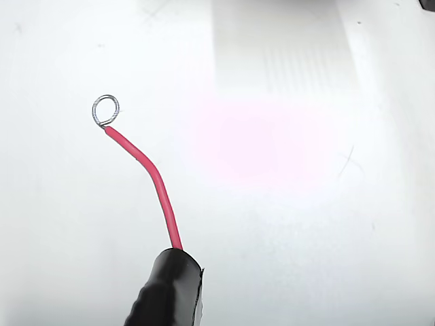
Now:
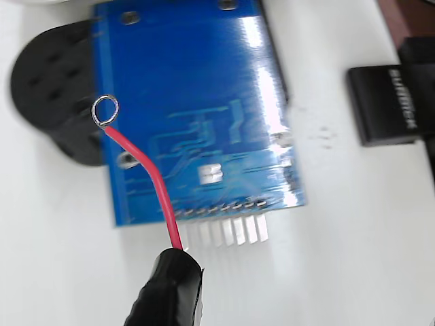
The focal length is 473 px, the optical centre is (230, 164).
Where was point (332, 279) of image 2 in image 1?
[412, 92]
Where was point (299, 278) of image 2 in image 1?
[383, 86]
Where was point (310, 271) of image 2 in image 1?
[392, 82]
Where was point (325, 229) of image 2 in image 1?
[401, 55]
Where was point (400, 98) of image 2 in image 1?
out of view
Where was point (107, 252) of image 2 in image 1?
[204, 46]
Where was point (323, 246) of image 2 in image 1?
[401, 66]
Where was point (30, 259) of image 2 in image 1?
[120, 51]
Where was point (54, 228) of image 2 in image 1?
[153, 28]
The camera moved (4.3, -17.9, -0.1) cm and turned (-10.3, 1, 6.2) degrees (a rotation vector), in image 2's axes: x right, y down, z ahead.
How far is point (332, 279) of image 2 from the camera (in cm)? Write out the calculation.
In image 1: (412, 92)
Lens distortion: too large to triangulate
Depth: about 27.0 cm
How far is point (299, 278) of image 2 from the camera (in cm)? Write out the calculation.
In image 1: (383, 86)
Lens distortion: too large to triangulate
Depth: about 27.1 cm
